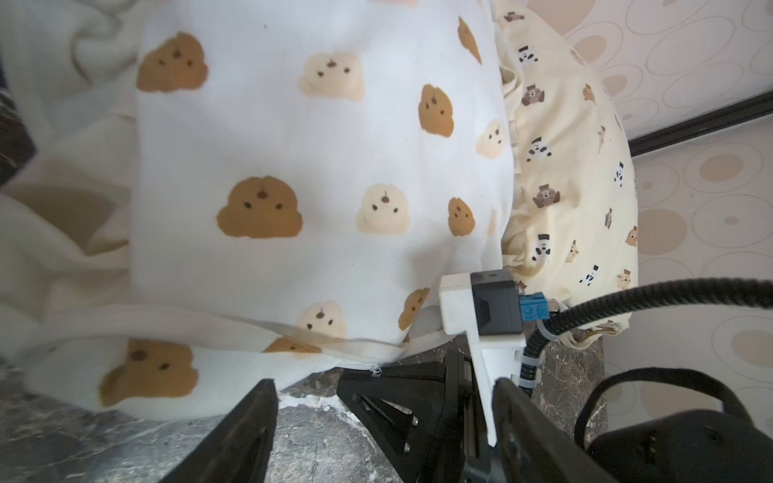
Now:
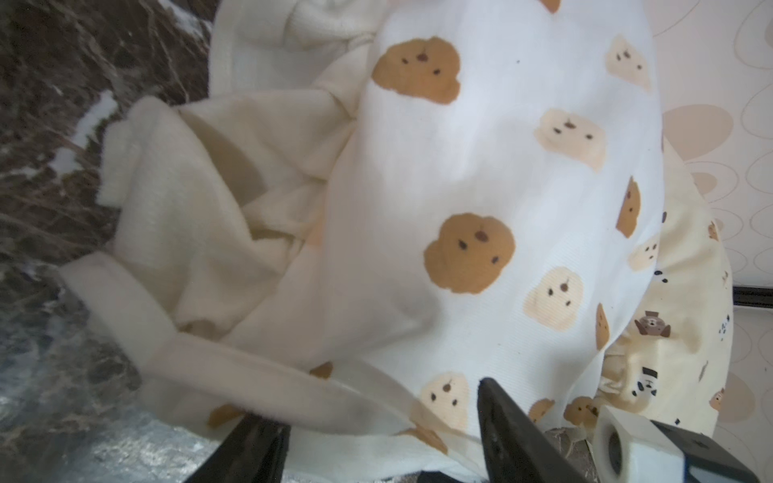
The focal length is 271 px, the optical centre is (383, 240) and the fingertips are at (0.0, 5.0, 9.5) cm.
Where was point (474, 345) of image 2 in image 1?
[329, 274]
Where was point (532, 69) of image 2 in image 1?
[278, 31]
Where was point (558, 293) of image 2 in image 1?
[382, 206]
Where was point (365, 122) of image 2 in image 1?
[142, 129]
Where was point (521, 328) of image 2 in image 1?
[366, 244]
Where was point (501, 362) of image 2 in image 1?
[362, 276]
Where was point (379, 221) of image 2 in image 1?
[173, 207]
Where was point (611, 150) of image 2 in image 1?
[371, 76]
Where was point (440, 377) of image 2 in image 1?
[310, 310]
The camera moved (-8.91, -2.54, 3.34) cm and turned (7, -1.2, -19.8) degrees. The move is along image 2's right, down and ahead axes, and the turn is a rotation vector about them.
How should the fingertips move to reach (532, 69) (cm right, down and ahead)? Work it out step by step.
Same point in image 1: (278, 31)
Lens distortion: small
With the camera's turn undone = (278, 31) rotated by (-7, 1.2, 19.8) degrees = (357, 60)
Parallax in x = 357 - 532 = -175 px
Pixels from centre = 357 - 383 = -26 px
Depth = (focal length * move right - pixels from centre * move ahead) / parallax = (271 * (-8.91) - (-26) * 3.34) / (-175) = (-2414.61 - (-86.84)) / (-175) = -2327.77 / (-175) = 13.3 cm
Right of the camera ≈ 7.3 cm
Down from the camera ≈ -7.9 cm
Offset = (right, down, depth) - fingertips = (7.3, -7.9, 13.3) - (0.0, 5.0, 9.5) = (7.3, -12.9, 3.8) cm
Between the fingers? no
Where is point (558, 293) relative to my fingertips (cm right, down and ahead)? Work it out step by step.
Same point in image 1: (382, 206)
Lens distortion: small
With the camera's turn undone = (382, 206) rotated by (-7, 1.2, 19.8) degrees = (393, 241)
Parallax in x = 393 - 558 = -165 px
Pixels from centre = 393 - 383 = 10 px
Depth = (focal length * move right - pixels from centre * move ahead) / parallax = (271 * (-8.91) - 10 * 3.34) / (-165) = (-2414.61 - 33.4) / (-165) = -2448.01 / (-165) = 14.8 cm
Right of the camera ≈ 9.6 cm
Down from the camera ≈ 2.7 cm
Offset = (right, down, depth) - fingertips = (9.6, 2.7, 14.8) - (0.0, 5.0, 9.5) = (9.6, -2.3, 5.3) cm
Between the fingers? no
